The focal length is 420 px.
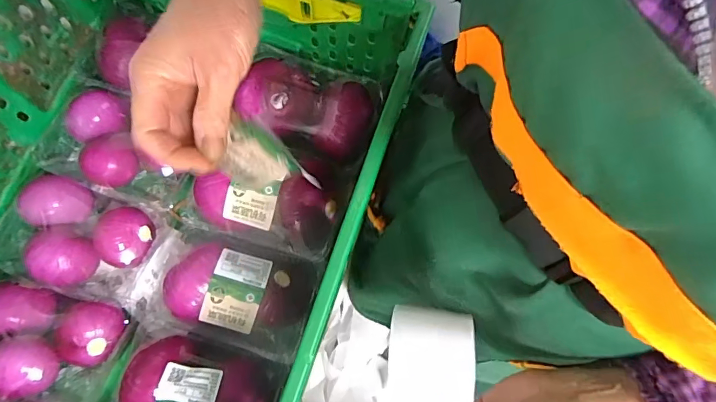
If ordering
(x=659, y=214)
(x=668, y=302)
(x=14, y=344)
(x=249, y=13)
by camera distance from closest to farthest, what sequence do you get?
(x=659, y=214)
(x=668, y=302)
(x=249, y=13)
(x=14, y=344)

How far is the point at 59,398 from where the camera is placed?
429 mm

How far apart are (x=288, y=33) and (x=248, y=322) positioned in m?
0.327

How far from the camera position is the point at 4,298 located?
42.2 cm

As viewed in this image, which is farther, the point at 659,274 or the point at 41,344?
the point at 41,344

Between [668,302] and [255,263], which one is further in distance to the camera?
[255,263]

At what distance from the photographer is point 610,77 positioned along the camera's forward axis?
0.146 m

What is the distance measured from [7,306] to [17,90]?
22.3 centimetres

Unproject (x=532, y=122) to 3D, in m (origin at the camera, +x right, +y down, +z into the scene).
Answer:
(0.075, -0.034, 0.182)

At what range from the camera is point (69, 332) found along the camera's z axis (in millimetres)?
424

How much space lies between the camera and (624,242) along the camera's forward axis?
0.581 feet

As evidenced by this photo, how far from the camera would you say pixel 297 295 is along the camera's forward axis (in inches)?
18.74

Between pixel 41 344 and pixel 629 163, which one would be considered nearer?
pixel 629 163

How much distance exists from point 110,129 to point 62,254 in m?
0.150

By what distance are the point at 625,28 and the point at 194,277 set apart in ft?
1.342

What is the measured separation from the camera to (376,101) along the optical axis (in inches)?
19.42

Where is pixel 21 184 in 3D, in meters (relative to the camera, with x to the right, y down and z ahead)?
(-0.384, -0.019, 0.476)

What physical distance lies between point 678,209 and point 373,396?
1.088m

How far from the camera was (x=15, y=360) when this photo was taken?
396 mm

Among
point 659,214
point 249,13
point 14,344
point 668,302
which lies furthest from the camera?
point 14,344

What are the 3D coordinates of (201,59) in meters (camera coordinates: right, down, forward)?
(-0.093, -0.084, 0.251)

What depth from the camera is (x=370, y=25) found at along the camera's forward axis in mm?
413

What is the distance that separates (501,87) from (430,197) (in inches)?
5.33
